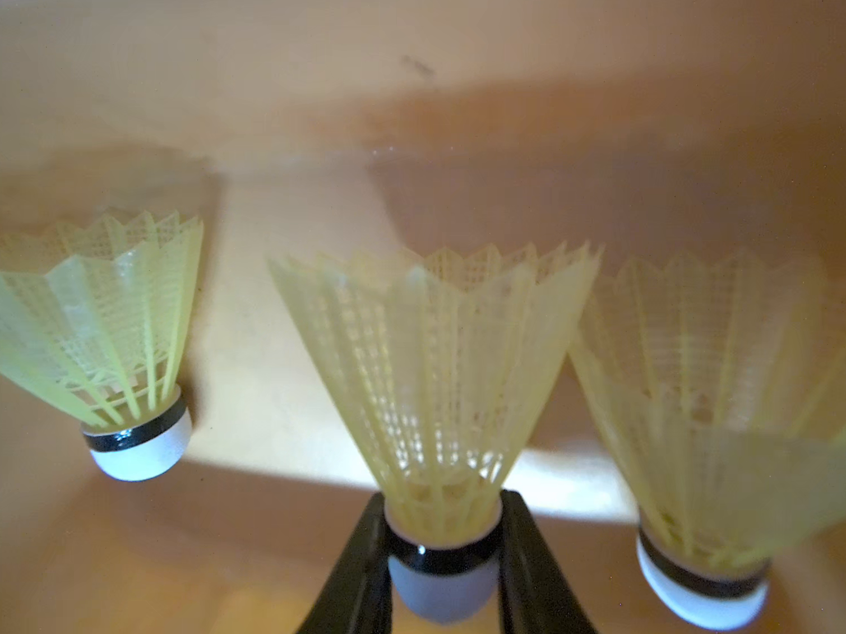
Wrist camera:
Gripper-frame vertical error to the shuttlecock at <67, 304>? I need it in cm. up: 4.8 cm
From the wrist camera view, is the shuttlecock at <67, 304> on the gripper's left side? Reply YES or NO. YES
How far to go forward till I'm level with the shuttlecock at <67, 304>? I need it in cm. approximately 1.6 cm
